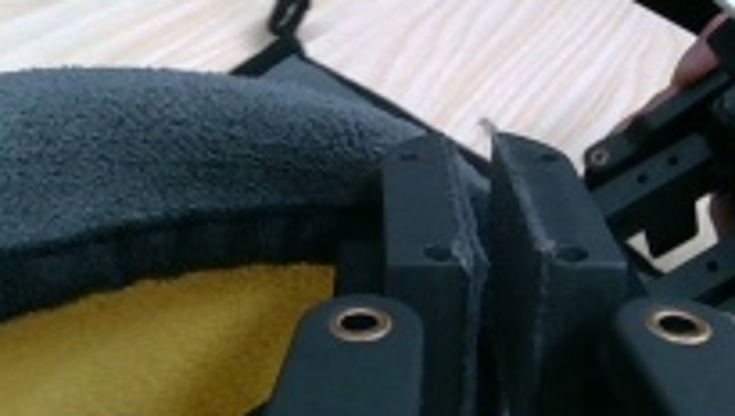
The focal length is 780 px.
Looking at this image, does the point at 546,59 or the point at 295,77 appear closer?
the point at 295,77

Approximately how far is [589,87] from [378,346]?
365mm

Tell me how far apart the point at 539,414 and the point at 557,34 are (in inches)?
15.24

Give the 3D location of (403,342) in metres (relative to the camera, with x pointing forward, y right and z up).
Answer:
(0.069, 0.003, -0.012)

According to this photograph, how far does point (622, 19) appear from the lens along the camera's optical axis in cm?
46.8

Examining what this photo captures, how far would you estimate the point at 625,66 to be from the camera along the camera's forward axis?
429 millimetres

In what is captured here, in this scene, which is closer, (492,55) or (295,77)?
(295,77)

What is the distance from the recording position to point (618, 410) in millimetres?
71

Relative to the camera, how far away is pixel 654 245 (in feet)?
0.884

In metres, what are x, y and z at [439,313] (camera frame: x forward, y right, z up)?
(0.079, 0.007, -0.011)

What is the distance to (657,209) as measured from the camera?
232mm

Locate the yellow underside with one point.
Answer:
(87, 378)

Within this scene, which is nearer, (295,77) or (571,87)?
(295,77)

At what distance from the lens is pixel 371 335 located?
7.0 centimetres

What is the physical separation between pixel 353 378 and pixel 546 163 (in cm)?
5.0

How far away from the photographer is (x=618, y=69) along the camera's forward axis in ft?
1.392

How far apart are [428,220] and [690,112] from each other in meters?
0.168

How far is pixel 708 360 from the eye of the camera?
2.57 inches
